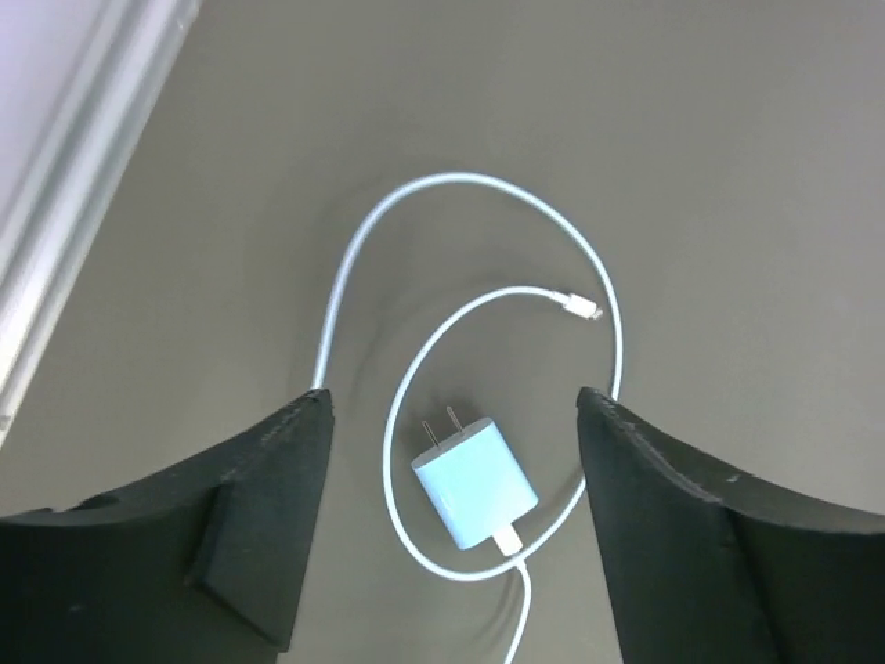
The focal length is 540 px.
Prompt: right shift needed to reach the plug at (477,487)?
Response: yes

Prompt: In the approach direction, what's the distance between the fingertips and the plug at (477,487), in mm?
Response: 20 millimetres

